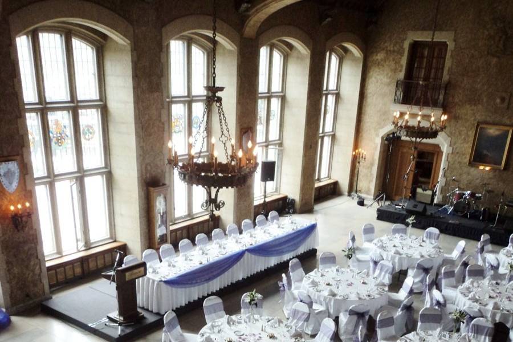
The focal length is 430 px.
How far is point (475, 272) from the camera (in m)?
8.367
